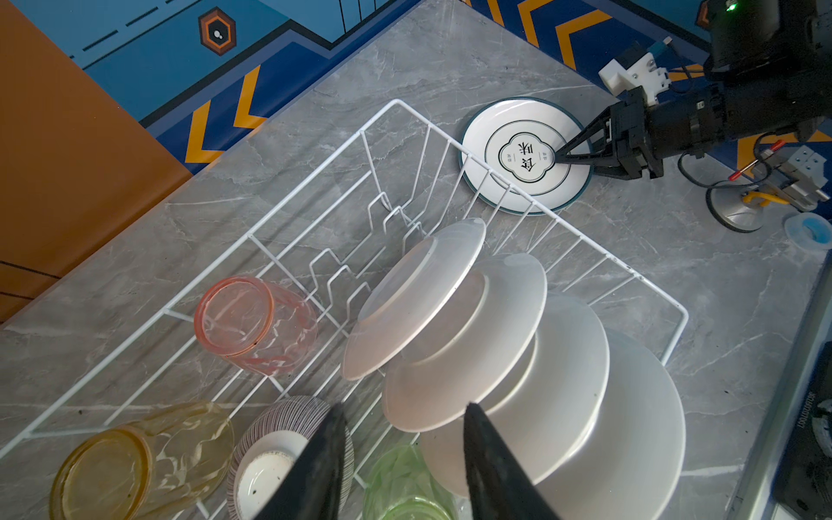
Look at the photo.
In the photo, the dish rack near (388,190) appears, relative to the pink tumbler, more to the right.
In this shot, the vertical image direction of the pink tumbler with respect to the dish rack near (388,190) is down.
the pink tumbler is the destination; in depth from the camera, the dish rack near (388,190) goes closer
